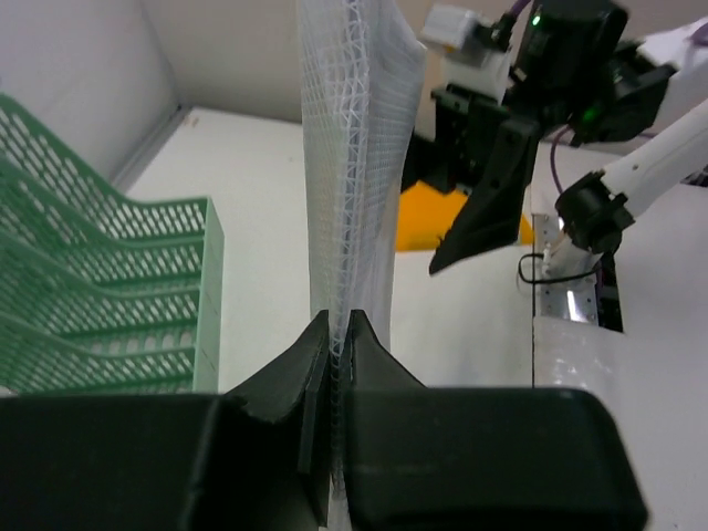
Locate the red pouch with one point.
I'd need a view that shows the red pouch, and this one doesn't.
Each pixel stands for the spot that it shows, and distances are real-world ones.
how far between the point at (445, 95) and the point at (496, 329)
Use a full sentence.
From the point at (445, 95) to the point at (496, 329) it is 364 millimeters.
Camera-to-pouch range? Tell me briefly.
The pouch lies at roughly 125 millimeters from the camera.
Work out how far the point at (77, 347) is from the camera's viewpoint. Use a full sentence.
Measured from the camera, the point at (77, 347) is 452 millimeters away.
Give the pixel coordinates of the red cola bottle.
I don't see the red cola bottle anywhere in the frame.
